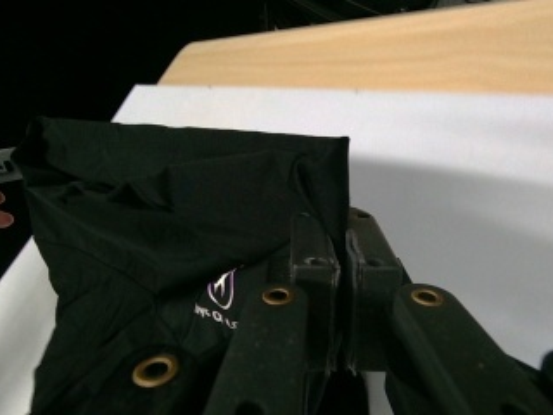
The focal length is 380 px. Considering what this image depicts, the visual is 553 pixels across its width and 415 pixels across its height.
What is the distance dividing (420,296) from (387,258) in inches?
0.46

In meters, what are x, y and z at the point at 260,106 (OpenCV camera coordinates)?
(-0.014, -0.090, 0.335)

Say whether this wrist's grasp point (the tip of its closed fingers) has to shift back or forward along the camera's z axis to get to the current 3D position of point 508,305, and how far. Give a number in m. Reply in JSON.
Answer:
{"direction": "forward", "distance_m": 0.043}

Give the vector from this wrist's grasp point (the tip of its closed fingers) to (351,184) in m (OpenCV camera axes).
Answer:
(0.034, -0.021, 0.124)

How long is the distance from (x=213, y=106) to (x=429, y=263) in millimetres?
280

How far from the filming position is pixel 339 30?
1.129 feet

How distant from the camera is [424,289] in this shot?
0.230 ft

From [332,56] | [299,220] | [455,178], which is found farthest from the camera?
[332,56]

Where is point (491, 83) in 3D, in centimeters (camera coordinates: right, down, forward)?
(13.3, -7.7, 22.6)

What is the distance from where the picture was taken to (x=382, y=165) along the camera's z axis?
22.8cm

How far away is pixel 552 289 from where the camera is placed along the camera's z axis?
0.487 ft

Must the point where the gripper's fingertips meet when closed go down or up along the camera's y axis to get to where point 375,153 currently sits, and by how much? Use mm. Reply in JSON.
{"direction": "up", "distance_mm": 41}

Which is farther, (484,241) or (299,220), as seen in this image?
(484,241)

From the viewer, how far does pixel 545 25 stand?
0.222 m

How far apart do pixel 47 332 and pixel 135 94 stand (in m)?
0.329

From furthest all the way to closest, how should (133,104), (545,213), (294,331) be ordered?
(133,104)
(545,213)
(294,331)

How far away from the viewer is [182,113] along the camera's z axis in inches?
16.66

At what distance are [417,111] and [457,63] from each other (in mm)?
55

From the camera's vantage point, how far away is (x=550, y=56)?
0.211 meters

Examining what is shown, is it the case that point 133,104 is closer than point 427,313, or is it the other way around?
point 427,313

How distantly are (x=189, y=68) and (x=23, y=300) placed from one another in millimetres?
352

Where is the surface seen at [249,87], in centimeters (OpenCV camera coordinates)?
(-2.8, -12.6, 39.5)

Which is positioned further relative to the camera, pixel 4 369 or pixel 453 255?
pixel 4 369

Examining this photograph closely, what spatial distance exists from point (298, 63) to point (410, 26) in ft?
0.359

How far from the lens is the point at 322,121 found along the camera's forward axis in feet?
0.910

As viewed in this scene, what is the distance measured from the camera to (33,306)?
419 millimetres

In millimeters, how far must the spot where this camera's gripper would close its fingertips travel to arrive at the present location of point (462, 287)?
98
